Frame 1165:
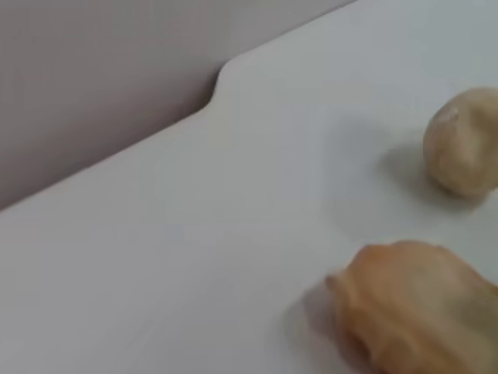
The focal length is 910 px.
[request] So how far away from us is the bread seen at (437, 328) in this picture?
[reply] 15.0 inches
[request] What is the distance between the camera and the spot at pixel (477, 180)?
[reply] 19.6 inches
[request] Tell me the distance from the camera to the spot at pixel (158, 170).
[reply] 18.4 inches
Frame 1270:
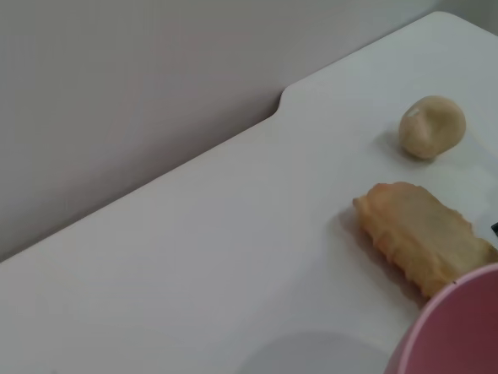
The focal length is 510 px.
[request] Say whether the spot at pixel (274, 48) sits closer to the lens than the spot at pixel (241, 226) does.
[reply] no
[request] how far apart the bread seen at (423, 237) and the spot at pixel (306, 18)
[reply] 9.9 inches
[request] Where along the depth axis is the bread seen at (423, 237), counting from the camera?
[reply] 14.6 inches
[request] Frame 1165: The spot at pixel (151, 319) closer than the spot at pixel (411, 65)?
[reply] yes
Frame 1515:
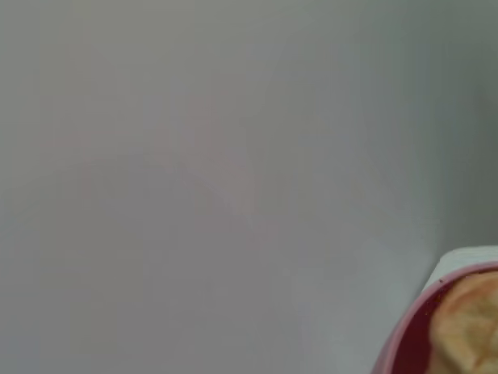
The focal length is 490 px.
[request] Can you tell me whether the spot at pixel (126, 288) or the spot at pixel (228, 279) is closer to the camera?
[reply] the spot at pixel (126, 288)
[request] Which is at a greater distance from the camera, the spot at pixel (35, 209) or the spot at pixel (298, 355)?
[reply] the spot at pixel (298, 355)
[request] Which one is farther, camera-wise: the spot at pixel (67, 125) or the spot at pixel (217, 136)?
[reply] the spot at pixel (217, 136)
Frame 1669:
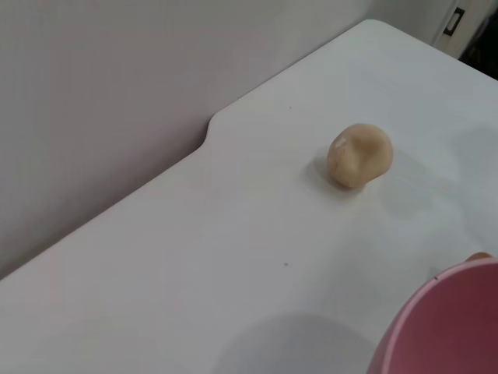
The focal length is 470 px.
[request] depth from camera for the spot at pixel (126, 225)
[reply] 14.9 inches
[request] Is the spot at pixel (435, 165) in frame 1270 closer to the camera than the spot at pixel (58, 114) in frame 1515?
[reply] no
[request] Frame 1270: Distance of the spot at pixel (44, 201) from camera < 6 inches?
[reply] no
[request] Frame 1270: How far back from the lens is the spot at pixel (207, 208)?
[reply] 16.1 inches
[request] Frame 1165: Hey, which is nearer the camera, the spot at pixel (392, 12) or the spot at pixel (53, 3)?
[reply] the spot at pixel (53, 3)
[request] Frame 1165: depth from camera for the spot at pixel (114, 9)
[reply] 17.2 inches
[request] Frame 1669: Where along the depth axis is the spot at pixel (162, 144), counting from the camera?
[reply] 17.5 inches
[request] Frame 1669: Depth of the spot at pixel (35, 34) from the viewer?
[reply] 10.6 inches
